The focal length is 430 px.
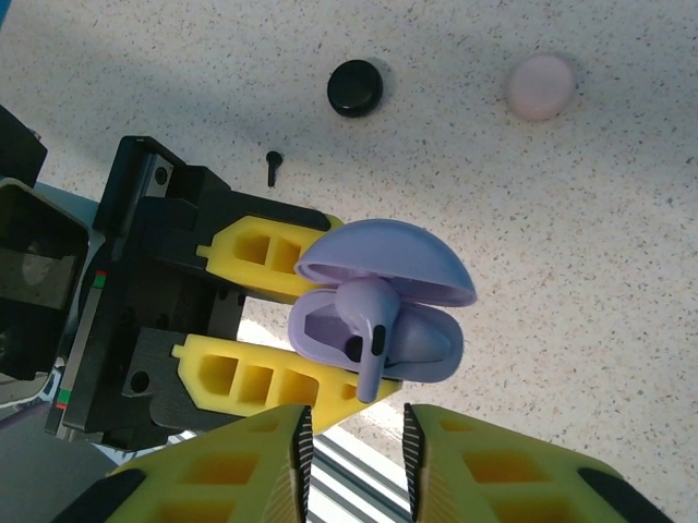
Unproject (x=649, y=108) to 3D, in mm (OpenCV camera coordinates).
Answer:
(225, -119, 318)

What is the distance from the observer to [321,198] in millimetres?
388

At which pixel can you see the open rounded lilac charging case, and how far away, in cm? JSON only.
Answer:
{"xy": [420, 337], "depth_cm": 11.1}

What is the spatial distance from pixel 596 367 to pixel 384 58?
0.310 metres

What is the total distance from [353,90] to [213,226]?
0.270m

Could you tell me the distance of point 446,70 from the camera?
0.360 m

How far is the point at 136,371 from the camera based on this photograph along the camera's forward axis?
13.4 cm

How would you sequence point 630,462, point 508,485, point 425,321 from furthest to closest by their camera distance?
1. point 630,462
2. point 425,321
3. point 508,485

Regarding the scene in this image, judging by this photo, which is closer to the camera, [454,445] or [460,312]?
[454,445]

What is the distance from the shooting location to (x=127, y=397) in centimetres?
13.6

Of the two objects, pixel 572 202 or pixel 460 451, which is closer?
pixel 460 451

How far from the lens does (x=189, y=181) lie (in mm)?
162

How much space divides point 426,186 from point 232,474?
0.320 meters

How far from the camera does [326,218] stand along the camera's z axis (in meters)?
0.130

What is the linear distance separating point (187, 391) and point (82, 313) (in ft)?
0.140

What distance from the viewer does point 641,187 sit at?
1.045ft

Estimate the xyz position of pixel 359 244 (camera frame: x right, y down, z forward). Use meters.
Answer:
(0.002, -0.005, 0.103)

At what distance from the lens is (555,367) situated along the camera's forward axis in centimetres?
33.1

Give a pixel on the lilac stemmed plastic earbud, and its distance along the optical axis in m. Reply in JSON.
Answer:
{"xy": [365, 311], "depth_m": 0.104}
